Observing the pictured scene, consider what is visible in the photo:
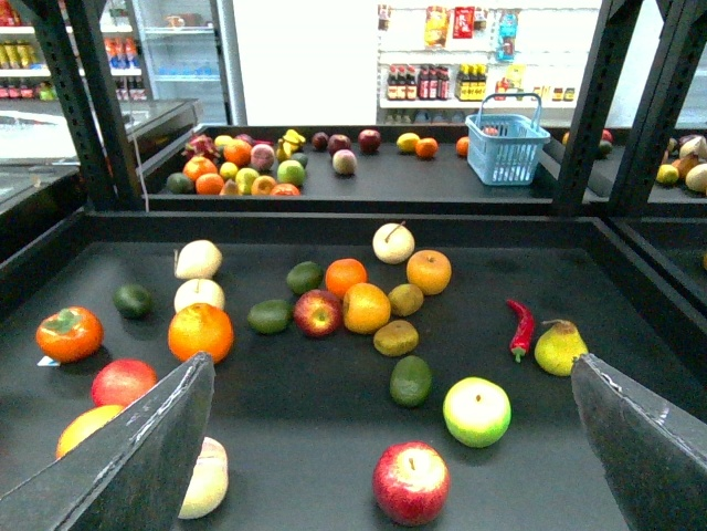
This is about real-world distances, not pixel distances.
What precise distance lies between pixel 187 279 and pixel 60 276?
0.276 metres

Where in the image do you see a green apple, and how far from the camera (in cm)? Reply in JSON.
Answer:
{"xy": [477, 410], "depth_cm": 53.2}

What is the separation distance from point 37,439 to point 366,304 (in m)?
0.489

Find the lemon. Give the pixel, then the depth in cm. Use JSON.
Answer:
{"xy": [83, 425], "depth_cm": 48.4}

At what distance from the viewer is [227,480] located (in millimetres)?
518

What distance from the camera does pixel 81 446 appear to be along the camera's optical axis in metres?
0.069

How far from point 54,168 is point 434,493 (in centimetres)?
106.6

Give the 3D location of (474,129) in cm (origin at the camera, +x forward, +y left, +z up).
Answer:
(143.2, -39.5, 46.0)

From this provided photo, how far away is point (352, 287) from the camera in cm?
75.9

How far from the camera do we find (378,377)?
2.160ft

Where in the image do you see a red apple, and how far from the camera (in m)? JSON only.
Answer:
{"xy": [411, 482], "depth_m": 0.446}

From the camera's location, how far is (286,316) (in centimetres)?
74.2

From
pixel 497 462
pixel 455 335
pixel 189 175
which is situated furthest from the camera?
pixel 189 175

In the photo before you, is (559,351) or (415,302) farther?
(415,302)

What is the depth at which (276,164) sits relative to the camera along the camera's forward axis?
153.7 centimetres

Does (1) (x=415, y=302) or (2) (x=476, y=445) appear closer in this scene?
(2) (x=476, y=445)

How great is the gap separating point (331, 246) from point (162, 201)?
0.447m

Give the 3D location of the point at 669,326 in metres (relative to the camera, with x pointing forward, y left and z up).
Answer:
(0.723, -0.525, -0.093)

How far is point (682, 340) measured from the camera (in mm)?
695

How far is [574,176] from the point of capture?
3.210 feet
